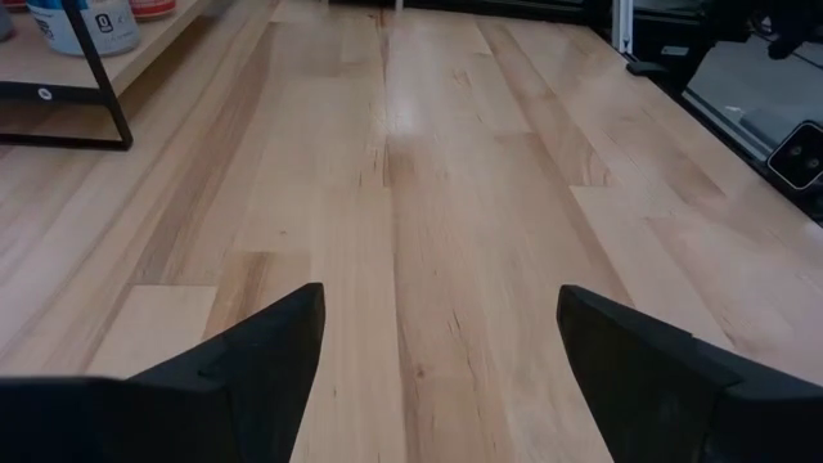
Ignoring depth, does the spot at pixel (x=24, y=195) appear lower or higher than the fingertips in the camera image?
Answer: higher
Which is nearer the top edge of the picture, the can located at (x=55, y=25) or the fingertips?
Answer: the can located at (x=55, y=25)
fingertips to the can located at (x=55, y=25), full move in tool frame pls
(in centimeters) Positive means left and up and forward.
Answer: (+24.4, +9.3, +20.2)
